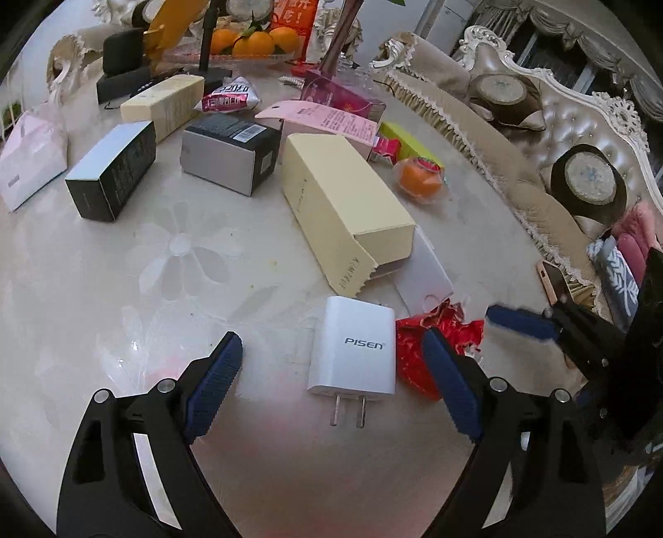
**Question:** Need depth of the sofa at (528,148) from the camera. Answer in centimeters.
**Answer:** It's 94 centimetres away.

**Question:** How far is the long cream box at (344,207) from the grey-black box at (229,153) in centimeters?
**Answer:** I get 9 centimetres.

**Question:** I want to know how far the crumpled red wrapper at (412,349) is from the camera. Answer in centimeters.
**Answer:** 12 centimetres.

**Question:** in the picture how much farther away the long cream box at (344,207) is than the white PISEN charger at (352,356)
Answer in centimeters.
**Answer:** Roughly 2 centimetres farther from the camera.

